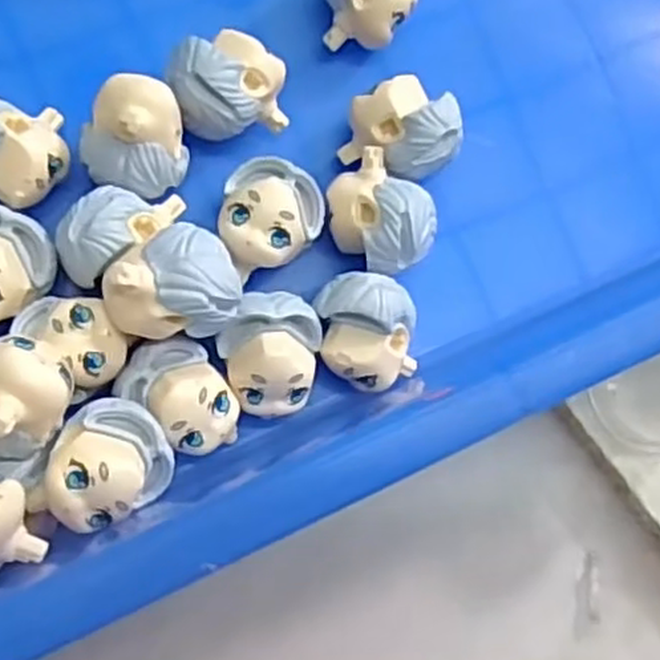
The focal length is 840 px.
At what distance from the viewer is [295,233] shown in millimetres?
192

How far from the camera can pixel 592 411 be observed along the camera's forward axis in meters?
0.218

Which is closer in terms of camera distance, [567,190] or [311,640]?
[311,640]

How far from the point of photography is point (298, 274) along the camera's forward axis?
0.209m

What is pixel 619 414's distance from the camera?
0.218 meters

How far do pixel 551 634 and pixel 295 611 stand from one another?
0.068m

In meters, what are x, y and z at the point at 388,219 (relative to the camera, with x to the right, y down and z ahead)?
(0.013, -0.025, 0.197)

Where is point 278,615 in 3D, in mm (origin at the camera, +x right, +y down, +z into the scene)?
(-13, 71, 205)

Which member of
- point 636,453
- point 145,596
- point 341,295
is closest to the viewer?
point 145,596

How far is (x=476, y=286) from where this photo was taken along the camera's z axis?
0.223m

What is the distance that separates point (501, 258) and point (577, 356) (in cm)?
6.9

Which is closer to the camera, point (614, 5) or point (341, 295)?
point (341, 295)

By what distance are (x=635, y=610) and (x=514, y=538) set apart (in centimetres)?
3.9

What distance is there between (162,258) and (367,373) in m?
0.055

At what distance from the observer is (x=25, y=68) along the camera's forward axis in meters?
0.208

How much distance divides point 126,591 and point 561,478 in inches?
4.96

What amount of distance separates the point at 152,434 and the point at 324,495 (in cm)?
4.4

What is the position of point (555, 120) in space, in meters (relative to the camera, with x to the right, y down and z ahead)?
(0.061, -0.056, 0.232)

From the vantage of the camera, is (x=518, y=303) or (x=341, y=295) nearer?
(x=341, y=295)

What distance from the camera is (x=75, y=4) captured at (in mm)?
212

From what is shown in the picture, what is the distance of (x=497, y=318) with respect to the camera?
222 millimetres

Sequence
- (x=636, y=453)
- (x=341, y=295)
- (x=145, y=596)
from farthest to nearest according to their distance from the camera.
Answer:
1. (x=636, y=453)
2. (x=341, y=295)
3. (x=145, y=596)

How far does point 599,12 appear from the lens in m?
0.238
